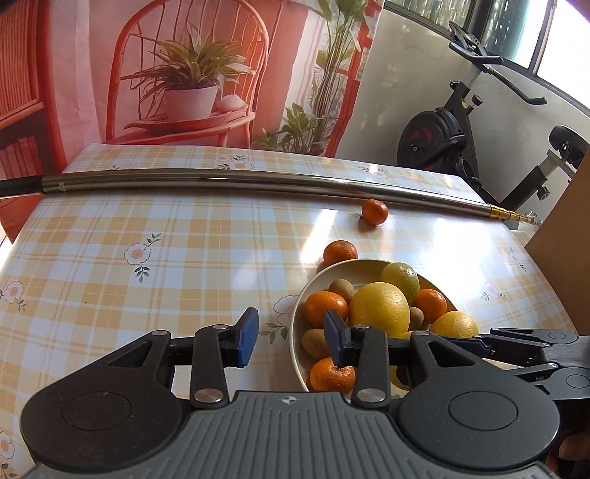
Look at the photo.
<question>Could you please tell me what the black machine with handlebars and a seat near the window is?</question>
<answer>An exercise bike</answer>
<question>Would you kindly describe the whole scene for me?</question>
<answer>A black gripper with blue-tipped fingers is in front of a table covered with a yellow and white checked, floral cloth. On the table are a bowl of mixed fruit, a couple of loose orange fruits and a long metal pole. Behind it are a large picture of a red chair with a potted plant and, by the window, an exercise bike.</answer>
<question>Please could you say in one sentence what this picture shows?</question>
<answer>The picture shows a robot gripper at a cloth-covered table that holds a bowl of fruit and a long metal pole.</answer>
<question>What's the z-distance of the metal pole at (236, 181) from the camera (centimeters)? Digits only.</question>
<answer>36.0</answer>
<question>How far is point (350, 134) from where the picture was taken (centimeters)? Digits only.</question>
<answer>144.5</answer>
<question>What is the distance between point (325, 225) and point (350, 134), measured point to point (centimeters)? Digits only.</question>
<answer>128.7</answer>
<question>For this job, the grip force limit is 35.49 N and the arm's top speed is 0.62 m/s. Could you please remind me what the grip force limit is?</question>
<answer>35.49 N</answer>
